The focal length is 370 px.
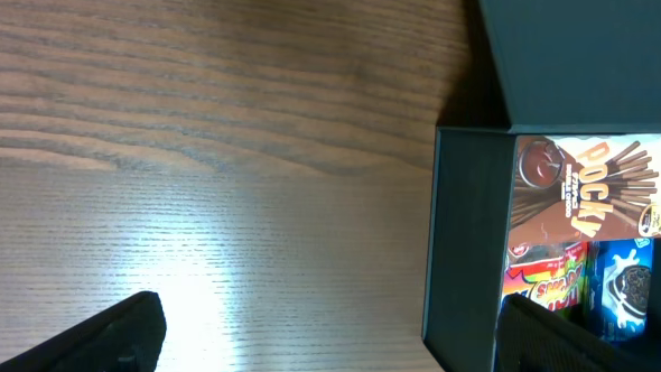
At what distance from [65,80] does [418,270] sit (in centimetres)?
27.4

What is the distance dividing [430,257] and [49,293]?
26.8 cm

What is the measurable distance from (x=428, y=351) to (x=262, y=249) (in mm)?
164

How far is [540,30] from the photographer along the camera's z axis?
213 millimetres

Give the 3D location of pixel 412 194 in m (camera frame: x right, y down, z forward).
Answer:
(0.063, 0.006, 0.277)

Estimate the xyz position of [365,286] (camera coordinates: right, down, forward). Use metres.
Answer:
(0.028, 0.078, 0.285)

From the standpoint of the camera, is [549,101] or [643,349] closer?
[549,101]

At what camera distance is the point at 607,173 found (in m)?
0.24

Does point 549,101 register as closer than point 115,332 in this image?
No

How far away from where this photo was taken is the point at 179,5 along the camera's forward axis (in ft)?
0.71

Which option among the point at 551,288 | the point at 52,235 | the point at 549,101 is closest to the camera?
the point at 549,101

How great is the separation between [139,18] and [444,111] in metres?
0.21

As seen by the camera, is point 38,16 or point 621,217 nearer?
point 38,16

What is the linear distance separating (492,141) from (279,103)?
0.14m

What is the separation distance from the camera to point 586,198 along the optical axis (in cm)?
24.3

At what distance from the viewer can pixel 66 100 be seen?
0.698 feet

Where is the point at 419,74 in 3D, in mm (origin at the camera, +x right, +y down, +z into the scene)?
(64, -80, 259)

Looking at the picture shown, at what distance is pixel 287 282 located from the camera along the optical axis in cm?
26.9

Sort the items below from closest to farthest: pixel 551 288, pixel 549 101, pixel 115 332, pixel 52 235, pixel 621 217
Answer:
pixel 115 332, pixel 549 101, pixel 52 235, pixel 621 217, pixel 551 288

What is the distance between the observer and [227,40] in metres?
0.23

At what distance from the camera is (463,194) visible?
0.25 m

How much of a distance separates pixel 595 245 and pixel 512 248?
3.51 inches

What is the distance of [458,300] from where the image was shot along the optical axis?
254mm
